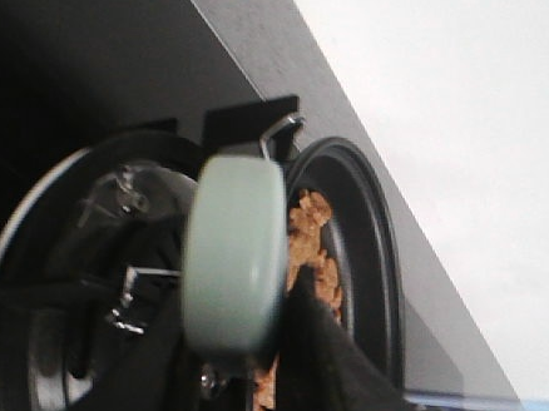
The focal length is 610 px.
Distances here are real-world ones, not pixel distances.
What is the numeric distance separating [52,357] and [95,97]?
106mm

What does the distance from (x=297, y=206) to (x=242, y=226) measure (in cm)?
16.3

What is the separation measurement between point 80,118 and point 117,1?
0.195 ft

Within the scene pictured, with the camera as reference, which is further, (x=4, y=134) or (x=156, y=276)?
(x=4, y=134)

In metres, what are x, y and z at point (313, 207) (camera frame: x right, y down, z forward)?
(0.017, 0.001, 0.270)

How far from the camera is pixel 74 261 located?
21.3 cm

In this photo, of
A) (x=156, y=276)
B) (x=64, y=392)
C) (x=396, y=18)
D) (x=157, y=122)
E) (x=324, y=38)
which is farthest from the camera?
(x=324, y=38)

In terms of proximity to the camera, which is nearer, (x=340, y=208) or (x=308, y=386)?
(x=308, y=386)

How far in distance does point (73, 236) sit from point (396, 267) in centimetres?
15.8

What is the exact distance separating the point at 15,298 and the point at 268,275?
108mm

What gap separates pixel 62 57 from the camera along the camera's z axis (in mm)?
236

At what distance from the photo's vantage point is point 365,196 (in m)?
0.285

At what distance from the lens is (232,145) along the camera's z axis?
0.268 metres

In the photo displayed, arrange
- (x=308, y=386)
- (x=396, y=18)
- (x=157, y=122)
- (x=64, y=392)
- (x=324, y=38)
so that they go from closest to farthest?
(x=308, y=386) < (x=64, y=392) < (x=157, y=122) < (x=396, y=18) < (x=324, y=38)

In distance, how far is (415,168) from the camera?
0.593 metres

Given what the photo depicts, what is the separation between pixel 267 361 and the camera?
0.368ft

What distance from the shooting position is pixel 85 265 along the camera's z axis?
217 millimetres

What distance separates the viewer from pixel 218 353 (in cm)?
10.3

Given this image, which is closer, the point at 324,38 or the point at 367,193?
the point at 367,193

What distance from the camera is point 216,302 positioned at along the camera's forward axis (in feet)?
0.325

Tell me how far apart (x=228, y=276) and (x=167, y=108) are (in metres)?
0.205

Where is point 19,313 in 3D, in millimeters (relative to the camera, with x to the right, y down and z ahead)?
(-80, 34, 192)

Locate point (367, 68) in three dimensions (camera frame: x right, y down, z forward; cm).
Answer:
(7.3, -10.7, 48.4)
